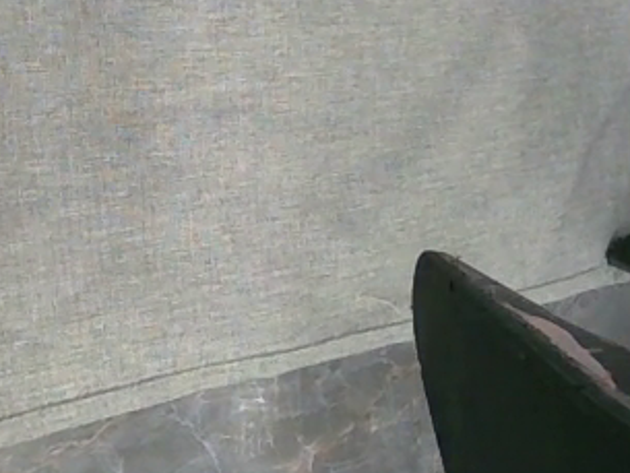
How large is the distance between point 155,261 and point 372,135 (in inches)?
4.46

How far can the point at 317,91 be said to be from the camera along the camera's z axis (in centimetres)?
36.5

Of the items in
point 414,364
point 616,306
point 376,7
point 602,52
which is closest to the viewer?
point 376,7

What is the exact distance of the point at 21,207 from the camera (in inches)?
11.57

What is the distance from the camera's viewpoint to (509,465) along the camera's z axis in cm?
11.5

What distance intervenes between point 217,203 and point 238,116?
34 millimetres

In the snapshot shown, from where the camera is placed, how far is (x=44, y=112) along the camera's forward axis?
11.55 inches

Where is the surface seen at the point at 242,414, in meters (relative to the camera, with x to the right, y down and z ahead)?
(-0.031, 0.071, 0.367)

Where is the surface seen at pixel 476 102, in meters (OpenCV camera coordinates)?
(0.072, -0.062, 0.422)

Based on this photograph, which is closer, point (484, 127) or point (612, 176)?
point (484, 127)

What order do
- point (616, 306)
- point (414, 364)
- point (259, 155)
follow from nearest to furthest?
point (259, 155), point (414, 364), point (616, 306)

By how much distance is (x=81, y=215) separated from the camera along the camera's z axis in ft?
1.01

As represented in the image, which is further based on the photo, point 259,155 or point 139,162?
point 259,155

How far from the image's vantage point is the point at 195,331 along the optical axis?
0.35 m

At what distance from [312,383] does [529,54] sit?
7.38 inches

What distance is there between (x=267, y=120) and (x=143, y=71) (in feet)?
0.19

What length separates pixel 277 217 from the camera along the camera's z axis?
14.26 inches

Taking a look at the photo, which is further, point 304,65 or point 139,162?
point 304,65

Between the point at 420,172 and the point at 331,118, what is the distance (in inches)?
2.23

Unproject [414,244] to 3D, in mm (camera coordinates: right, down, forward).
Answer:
(42, 3, 412)

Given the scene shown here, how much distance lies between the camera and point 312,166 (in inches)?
14.53

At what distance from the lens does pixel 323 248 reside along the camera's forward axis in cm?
38.0

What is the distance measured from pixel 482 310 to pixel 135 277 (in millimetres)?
222
